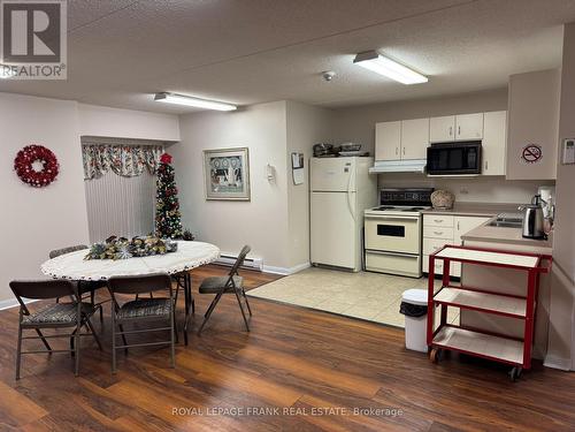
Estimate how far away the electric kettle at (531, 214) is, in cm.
309.0
